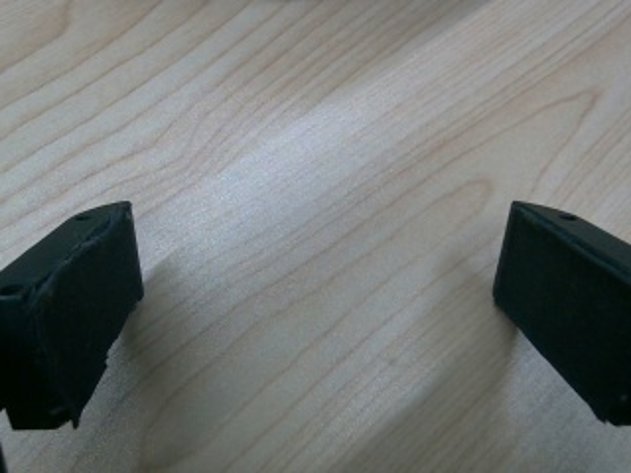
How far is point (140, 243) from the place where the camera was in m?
0.104

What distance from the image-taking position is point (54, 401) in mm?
60

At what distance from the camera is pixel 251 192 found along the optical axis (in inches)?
4.37

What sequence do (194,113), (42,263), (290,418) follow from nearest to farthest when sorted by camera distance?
(42,263)
(290,418)
(194,113)

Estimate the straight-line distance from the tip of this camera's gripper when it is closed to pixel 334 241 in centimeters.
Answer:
0.5

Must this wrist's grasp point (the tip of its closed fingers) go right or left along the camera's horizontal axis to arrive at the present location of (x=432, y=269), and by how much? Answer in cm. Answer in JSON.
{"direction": "right", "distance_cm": 2.5}

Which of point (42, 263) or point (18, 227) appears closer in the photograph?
point (42, 263)

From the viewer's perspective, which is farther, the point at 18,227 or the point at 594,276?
the point at 18,227

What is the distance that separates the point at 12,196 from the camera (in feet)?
0.348

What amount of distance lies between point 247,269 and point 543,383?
2.81 inches

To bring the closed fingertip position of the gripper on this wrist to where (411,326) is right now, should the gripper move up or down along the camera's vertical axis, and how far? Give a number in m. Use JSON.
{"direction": "down", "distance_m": 0.019}

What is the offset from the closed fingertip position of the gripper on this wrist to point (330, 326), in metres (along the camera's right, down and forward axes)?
(0.000, 0.019, -0.013)

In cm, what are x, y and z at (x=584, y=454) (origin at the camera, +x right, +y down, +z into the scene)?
(5.6, 4.5, 9.2)

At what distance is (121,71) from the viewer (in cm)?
12.4

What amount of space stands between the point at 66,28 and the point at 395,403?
0.144m

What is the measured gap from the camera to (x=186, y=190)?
11.0cm

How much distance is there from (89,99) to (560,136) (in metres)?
0.135

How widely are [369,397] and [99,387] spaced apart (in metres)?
0.059

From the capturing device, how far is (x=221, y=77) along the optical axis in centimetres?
12.5

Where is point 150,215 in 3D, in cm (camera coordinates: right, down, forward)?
(-4.2, -0.5, 10.7)

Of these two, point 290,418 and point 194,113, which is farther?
point 194,113

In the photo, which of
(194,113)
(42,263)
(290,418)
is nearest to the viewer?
(42,263)

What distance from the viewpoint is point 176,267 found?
10.2 cm

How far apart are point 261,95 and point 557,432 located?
11.1 cm

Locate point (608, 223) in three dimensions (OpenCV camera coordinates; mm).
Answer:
(75, -3, 114)

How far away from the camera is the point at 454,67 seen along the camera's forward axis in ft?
0.434

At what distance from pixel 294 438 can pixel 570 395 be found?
0.061 metres
